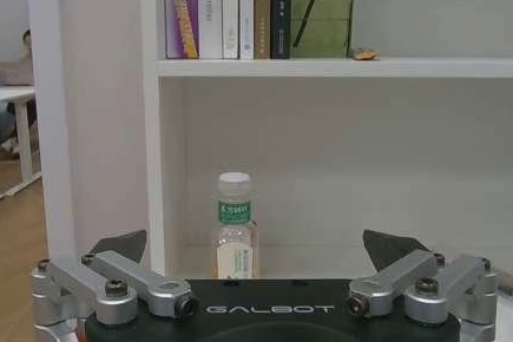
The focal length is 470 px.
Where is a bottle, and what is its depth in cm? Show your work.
Location: (236, 241)
Edges: (219, 226), (255, 225)
Size in the image = sqrt((255 - 219)^2 + (226 - 225)^2) = 36 px
Actual size ≈ 4.6 cm
Distance = focal length * actual size / size in the image = 470 * 4.6 / 36 = 60.1 cm
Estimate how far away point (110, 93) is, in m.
0.81
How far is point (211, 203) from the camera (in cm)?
83.3
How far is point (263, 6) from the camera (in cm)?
58.8
